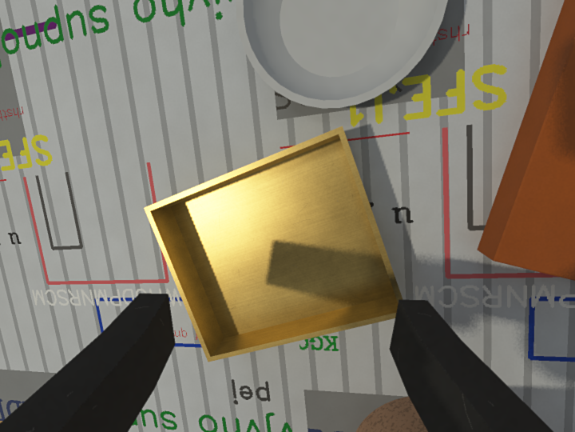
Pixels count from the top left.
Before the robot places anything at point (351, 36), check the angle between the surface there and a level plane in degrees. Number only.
0
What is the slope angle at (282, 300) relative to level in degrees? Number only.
0
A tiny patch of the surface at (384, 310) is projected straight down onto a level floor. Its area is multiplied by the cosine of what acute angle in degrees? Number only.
90
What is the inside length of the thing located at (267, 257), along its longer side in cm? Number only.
9
